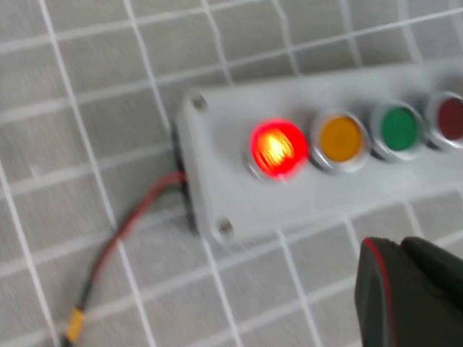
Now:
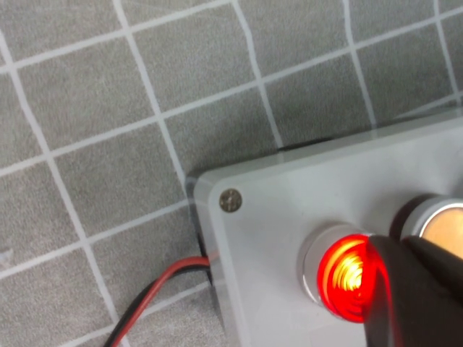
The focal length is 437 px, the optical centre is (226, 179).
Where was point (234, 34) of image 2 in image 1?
[208, 31]
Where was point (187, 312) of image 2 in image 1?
[169, 229]
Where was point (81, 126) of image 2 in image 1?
[97, 83]
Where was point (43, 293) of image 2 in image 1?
[61, 202]
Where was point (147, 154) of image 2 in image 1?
[144, 106]
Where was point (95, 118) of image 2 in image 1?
[108, 78]
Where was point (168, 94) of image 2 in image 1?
[161, 66]
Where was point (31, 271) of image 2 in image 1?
[53, 184]
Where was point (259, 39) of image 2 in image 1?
[224, 36]
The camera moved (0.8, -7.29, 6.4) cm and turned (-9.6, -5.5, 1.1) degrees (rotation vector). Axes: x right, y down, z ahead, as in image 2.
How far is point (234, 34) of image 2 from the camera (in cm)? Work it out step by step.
Same point in image 1: (208, 31)
Lens distortion: small
With the camera's turn undone = (208, 31) rotated by (9.6, 5.5, -1.1) degrees = (247, -57)
Shift in y = -57 - 34 = -91 px
Pixels from centre = -57 - 179 = -236 px
Depth = (focal length × move down - pixels from centre × move ahead) / shift = (437 × (-7.29) - (-236) × 6.4) / (-91) = (-3185.73 - (-1510.4)) / (-91) = -1675.33 / (-91) = 18.4 cm
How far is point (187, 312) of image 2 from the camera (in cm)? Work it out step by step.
Same point in image 1: (169, 229)
Lens distortion: small
With the camera's turn undone = (169, 229) rotated by (9.6, 5.5, -1.1) degrees = (212, 156)
Shift in y = 156 - 312 = -156 px
Pixels from centre = 156 - 179 = -23 px
Depth = (focal length × move down - pixels from centre × move ahead) / shift = (437 × (-7.29) - (-23) × 6.4) / (-156) = (-3185.73 - (-147.2)) / (-156) = -3038.53 / (-156) = 19.5 cm
